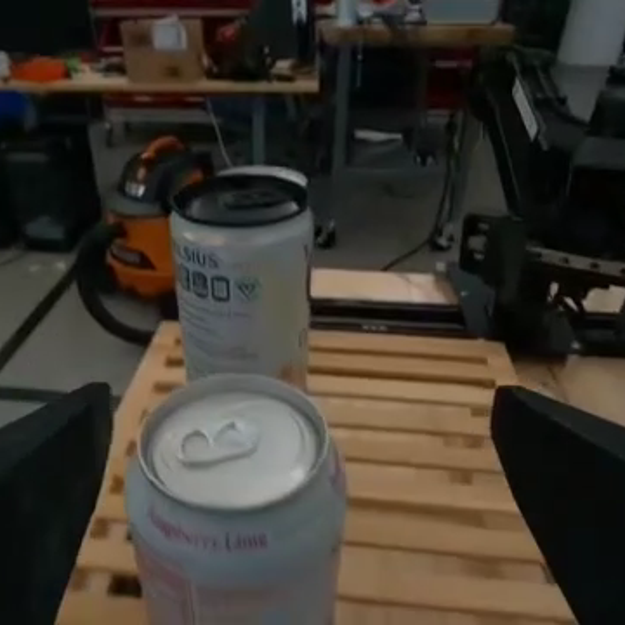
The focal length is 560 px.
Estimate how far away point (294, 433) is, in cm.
16.3
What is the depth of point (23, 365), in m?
2.088
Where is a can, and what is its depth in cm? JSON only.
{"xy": [236, 483], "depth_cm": 14.8}
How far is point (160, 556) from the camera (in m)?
0.148
